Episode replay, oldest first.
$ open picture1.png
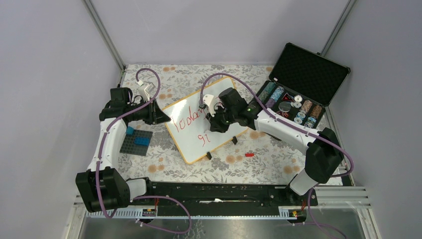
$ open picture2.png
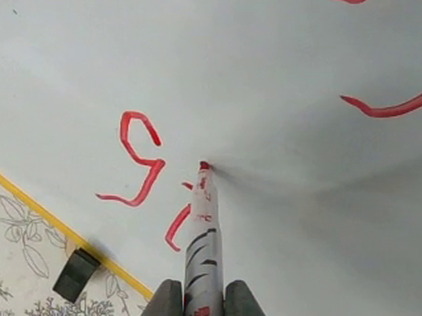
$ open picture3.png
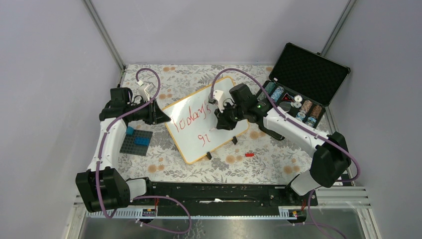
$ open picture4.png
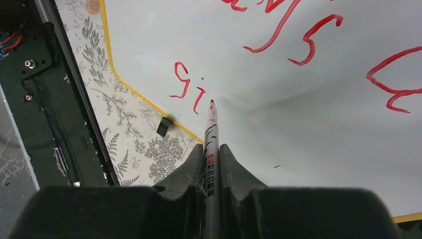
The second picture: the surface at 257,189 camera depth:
19.0 cm
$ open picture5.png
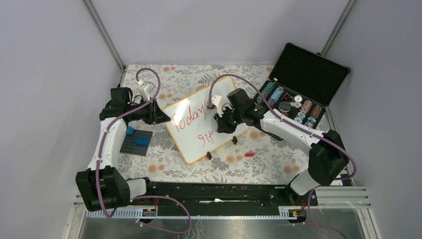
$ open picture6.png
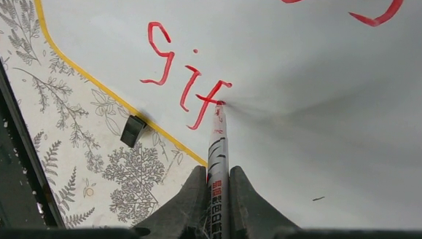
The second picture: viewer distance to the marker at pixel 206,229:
15.7 cm
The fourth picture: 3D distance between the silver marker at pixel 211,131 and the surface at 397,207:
17.5 cm
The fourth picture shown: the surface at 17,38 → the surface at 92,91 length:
15.1 cm
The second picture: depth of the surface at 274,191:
18.6 cm
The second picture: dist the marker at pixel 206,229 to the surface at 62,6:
8.9 cm
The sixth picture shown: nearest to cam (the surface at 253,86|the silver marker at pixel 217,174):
The silver marker at pixel 217,174
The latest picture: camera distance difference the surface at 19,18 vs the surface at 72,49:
5.0 cm
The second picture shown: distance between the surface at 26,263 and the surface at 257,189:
16.4 cm
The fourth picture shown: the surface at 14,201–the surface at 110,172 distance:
18.8 cm
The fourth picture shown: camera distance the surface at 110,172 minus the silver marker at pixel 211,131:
18.8 cm
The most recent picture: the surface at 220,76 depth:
18.2 cm
